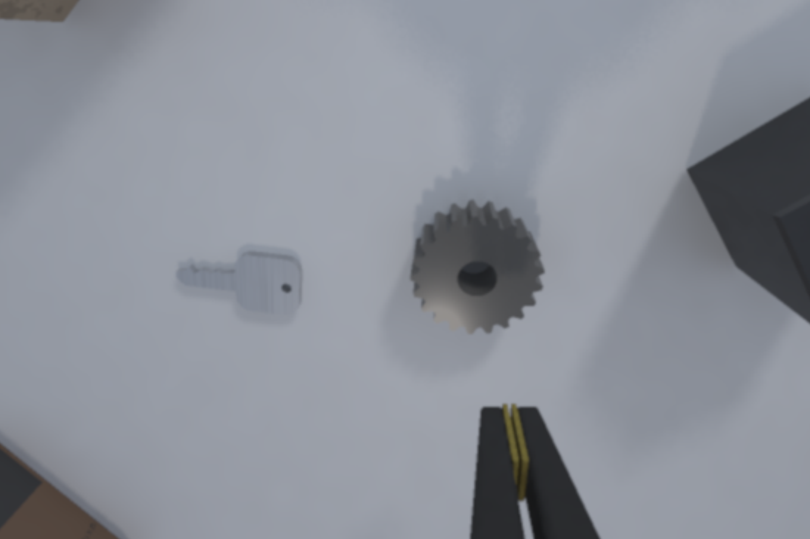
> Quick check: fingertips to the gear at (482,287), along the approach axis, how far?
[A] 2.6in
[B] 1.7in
B
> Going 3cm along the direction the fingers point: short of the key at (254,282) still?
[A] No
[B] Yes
B
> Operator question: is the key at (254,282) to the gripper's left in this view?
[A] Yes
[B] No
A
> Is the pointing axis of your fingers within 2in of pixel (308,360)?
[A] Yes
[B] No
B
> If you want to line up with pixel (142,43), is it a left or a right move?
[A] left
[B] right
A
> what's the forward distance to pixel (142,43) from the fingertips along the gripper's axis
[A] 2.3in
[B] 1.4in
A
